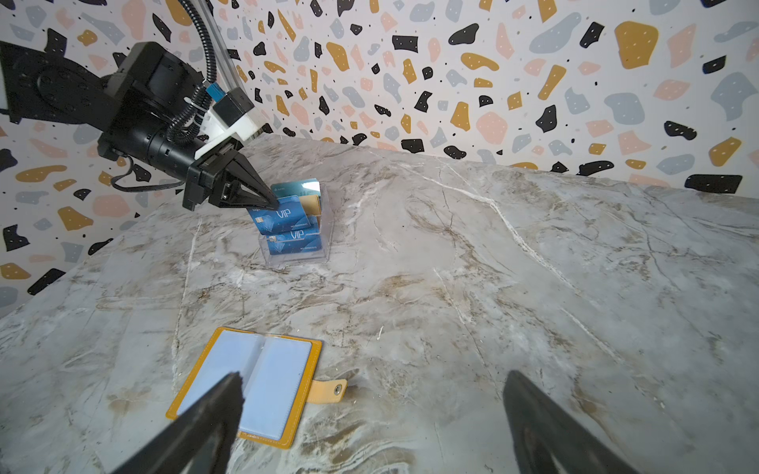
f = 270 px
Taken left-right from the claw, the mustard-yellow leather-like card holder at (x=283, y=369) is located 0.104 m to the left.
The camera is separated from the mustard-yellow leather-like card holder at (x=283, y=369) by 0.313 m.
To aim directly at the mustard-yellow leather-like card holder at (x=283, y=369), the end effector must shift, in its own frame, down.
